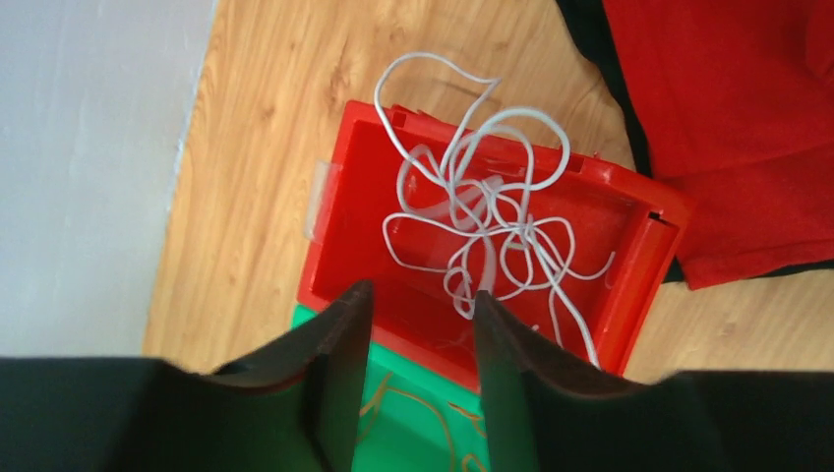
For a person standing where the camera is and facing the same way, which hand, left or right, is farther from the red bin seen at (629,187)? Left.
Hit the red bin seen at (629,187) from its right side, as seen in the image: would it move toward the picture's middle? Yes.
